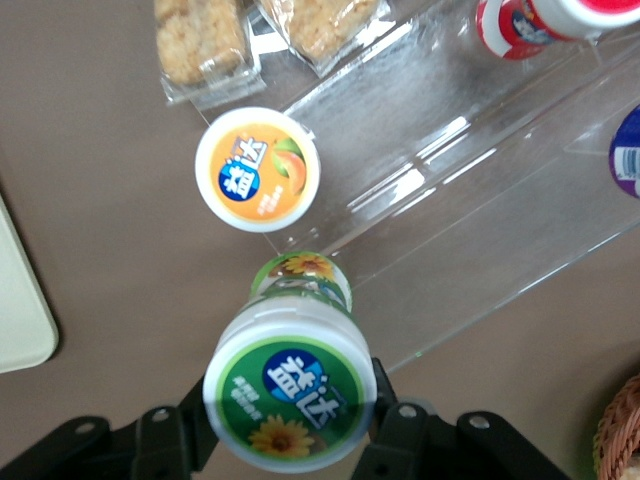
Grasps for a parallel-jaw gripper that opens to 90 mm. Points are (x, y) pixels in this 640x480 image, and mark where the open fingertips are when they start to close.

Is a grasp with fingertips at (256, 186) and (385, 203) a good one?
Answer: No

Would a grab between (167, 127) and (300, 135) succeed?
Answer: No

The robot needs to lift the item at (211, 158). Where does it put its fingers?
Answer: [[236, 93], [297, 235]]

